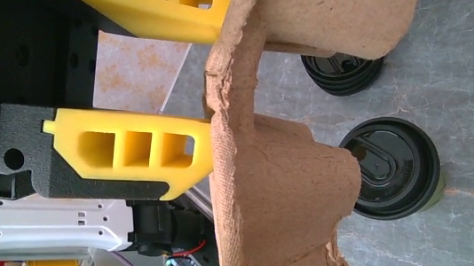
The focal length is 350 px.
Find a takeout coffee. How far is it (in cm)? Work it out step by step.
Location: (389, 168)
Edges: (380, 117), (405, 216)
Size in pixels = sqrt((405 - 380)^2 + (216 - 117)^2) = 102 px
Real size ≈ 8.6 cm
Distance from the camera = focal length * real size / size in pixels = 350 * 8.6 / 102 = 29.5 cm
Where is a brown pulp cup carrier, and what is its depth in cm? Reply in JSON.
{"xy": [284, 187], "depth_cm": 9.5}
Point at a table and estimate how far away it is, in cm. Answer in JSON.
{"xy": [470, 81], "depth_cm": 36.2}
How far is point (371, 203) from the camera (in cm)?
28.7
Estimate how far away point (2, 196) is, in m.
0.121
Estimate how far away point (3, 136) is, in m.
0.099
